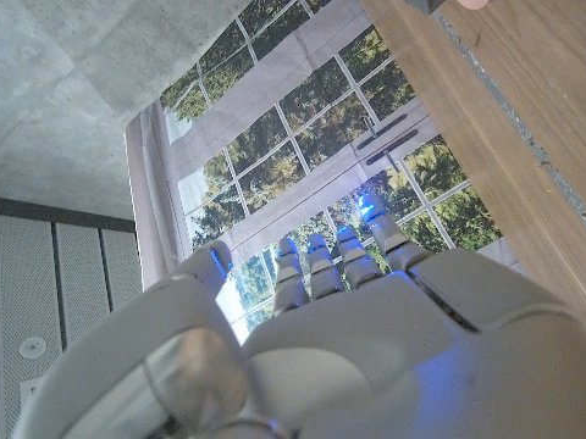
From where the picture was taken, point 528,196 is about 31.8cm away.
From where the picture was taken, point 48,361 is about 112.1cm away.
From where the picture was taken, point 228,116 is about 85.2cm away.
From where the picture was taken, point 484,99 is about 31.5cm away.
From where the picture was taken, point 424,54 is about 43.8cm away.
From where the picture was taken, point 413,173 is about 56.2cm away.
